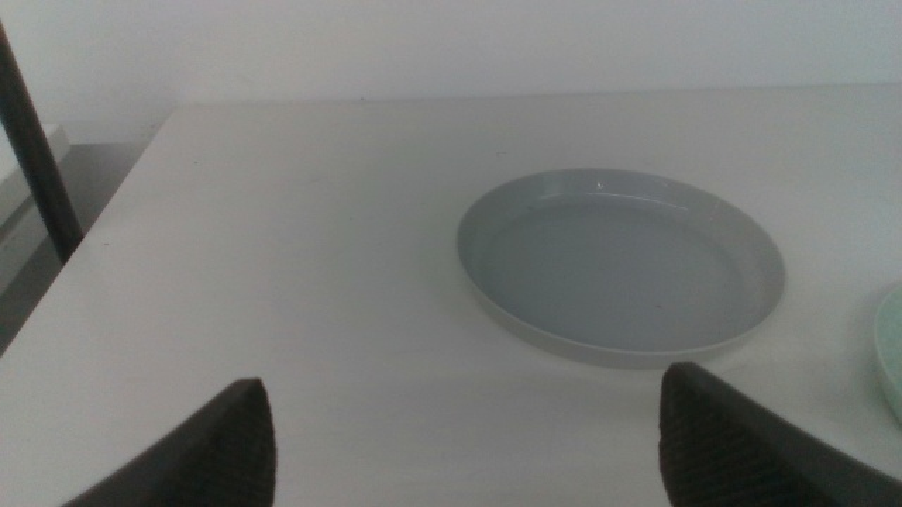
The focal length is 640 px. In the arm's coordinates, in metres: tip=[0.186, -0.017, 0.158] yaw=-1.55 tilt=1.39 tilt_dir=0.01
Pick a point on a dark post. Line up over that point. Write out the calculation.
Dark post: pixel (35, 141)
Going straight down, the gripper lands: below the image
Error right in the image ≈ -0.244 m
Error up in the image ≈ 0.273 m
Image right, in the arm's axes = (cos(yaw), sin(yaw)) = (cos(-1.55), sin(-1.55)) = (0.021, -1.000)
Image up, in the arm's axes = (-sin(yaw), cos(yaw)) = (1.000, 0.021)
Move = error right * image right + error up * image up = -0.244 * (0.021, -1.000) + 0.273 * (1.000, 0.021) = (0.268, 0.250) m
Target = tip + move = (0.186, -0.017) + (0.268, 0.250) = (0.454, 0.233) m
Length of the move = sqrt(0.268^2 + 0.250^2) = 0.367 m
Already lined up (within 0.02 m)? 0.367 >= 0.02, so no
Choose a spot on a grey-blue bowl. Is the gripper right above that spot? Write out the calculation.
Grey-blue bowl: pixel (620, 264)
Going straight down, the gripper lands: below the image
Error right in the image ≈ 0.101 m
Error up in the image ≈ 0.234 m
Image right, in the arm's axes = (cos(yaw), sin(yaw)) = (cos(-1.55), sin(-1.55)) = (0.021, -1.000)
Image up, in the arm's axes = (-sin(yaw), cos(yaw)) = (1.000, 0.021)
Move = error right * image right + error up * image up = 0.101 * (0.021, -1.000) + 0.234 * (1.000, 0.021) = (0.236, -0.096) m
Target = tip + move = (0.186, -0.017) + (0.236, -0.096) = (0.422, -0.113) m
Length of the move = sqrt(0.236^2 + (-0.096)^2) = 0.255 m
Lined up (within 0.02 m)? 0.255 >= 0.02, so no
